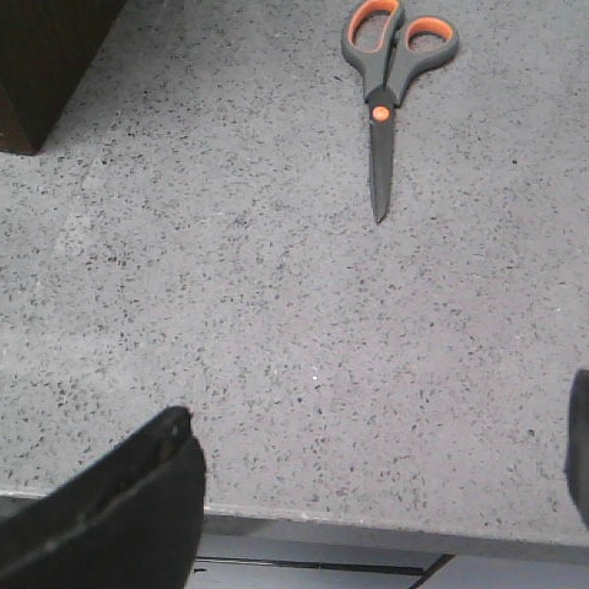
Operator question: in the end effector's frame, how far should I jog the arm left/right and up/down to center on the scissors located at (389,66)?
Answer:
0.3 cm right; 6.2 cm up.
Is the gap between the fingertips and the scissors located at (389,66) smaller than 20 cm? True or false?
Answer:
False.
